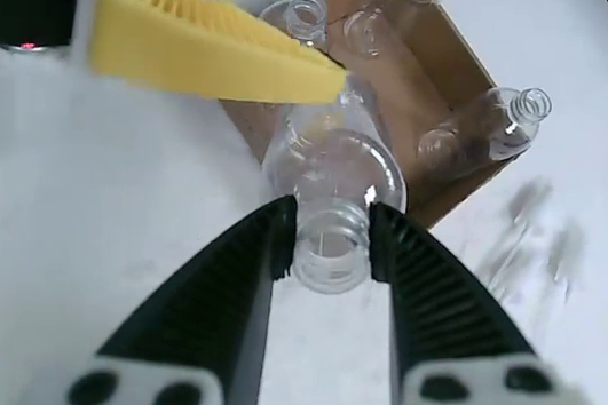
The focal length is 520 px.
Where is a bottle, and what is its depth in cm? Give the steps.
Location: (495, 128)
Edge pixels: (469, 104), (503, 159)
Apparent size = sqrt((503 - 469)^2 + (159 - 104)^2) = 65 px
Physical size ≈ 4.1 cm
Depth = focal length * physical size / apparent size = 520 * 4.1 / 65 = 32.8 cm
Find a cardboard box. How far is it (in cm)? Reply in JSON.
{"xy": [431, 73], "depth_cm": 40.0}
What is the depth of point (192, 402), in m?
0.072
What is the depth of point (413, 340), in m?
0.087
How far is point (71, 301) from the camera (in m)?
0.284
